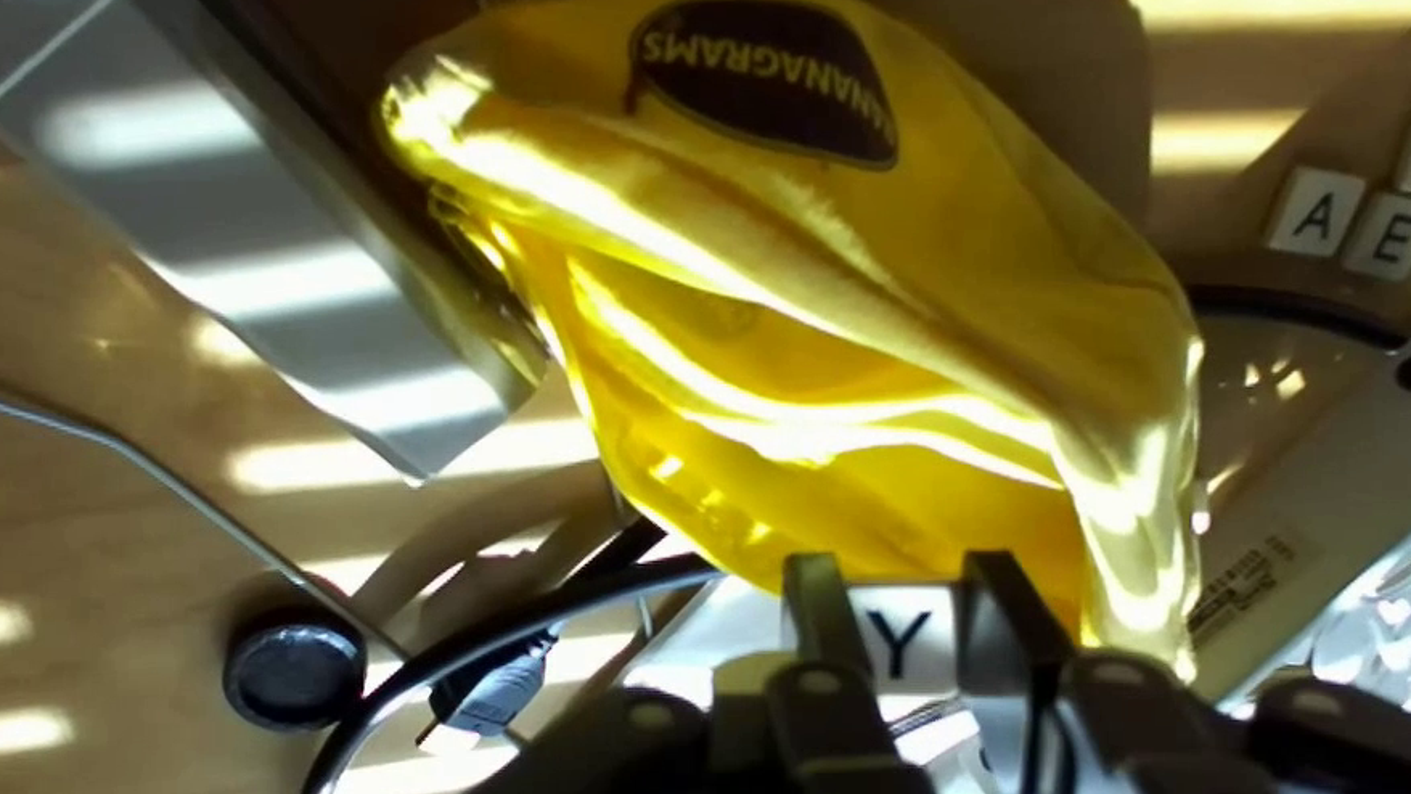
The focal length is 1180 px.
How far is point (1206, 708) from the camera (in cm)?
12.5
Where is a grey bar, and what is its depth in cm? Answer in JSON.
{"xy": [254, 237], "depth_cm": 18.0}
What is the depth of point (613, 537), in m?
0.276
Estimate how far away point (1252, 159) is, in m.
0.265
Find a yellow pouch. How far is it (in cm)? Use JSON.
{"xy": [944, 222], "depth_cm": 20.7}
